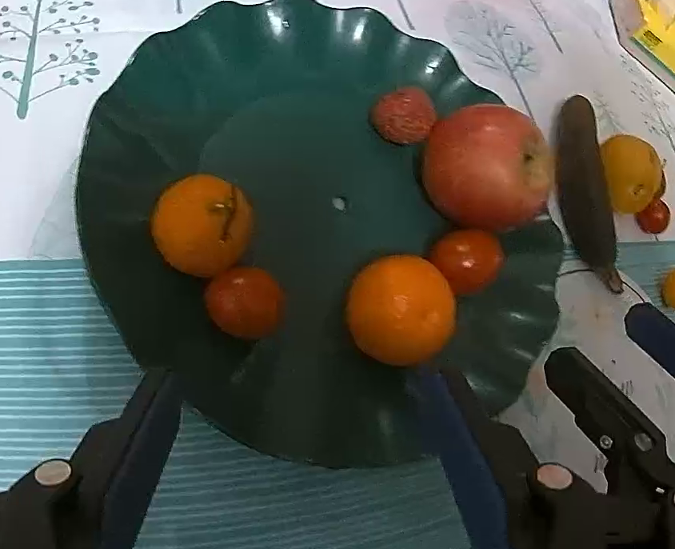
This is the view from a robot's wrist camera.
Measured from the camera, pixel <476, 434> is 9.2cm away.
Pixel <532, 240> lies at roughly 25.6cm from the camera.
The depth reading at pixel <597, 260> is 28.1cm.
